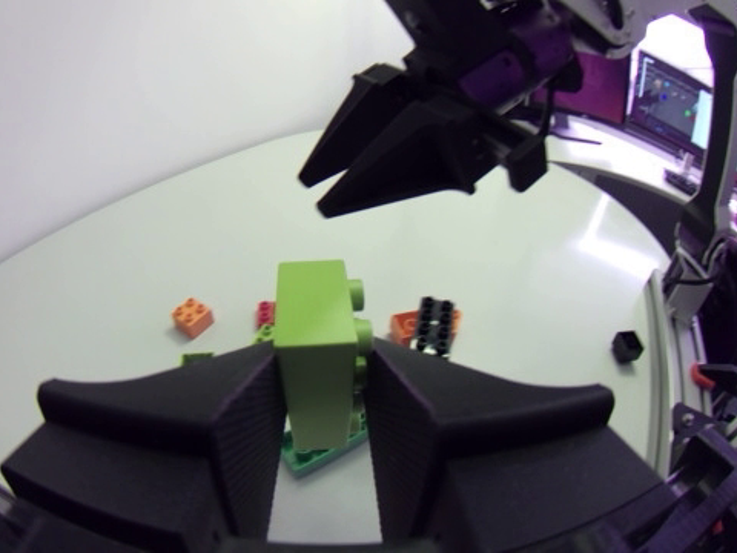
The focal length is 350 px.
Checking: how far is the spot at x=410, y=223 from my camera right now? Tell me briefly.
52.2 centimeters, roughly.

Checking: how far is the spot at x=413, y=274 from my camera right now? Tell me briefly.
42.4 centimeters, roughly.

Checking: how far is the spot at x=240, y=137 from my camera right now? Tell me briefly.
74.6 centimeters, roughly.

